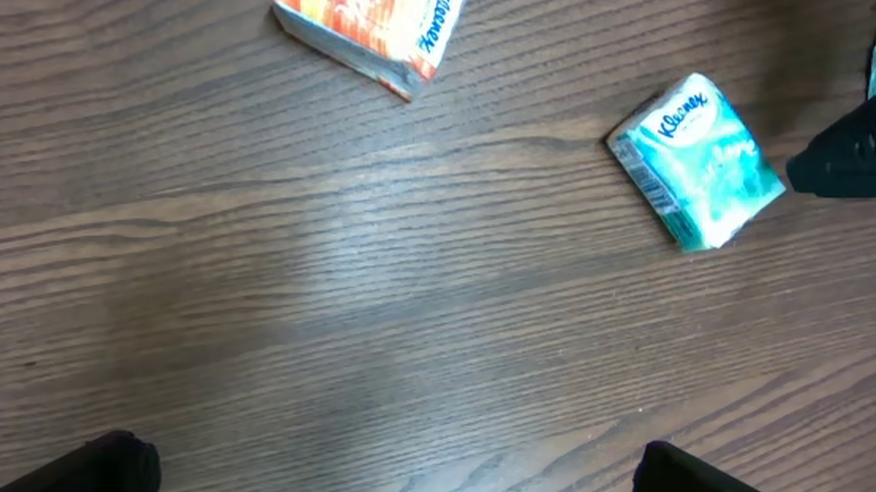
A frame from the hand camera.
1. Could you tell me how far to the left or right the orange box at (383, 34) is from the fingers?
left: 0.3 cm
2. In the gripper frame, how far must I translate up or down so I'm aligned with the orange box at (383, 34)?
up: 7.1 cm
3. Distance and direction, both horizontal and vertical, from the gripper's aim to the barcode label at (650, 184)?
right: 13.0 cm, then up: 0.3 cm
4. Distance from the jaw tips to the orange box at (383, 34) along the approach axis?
17.0 cm
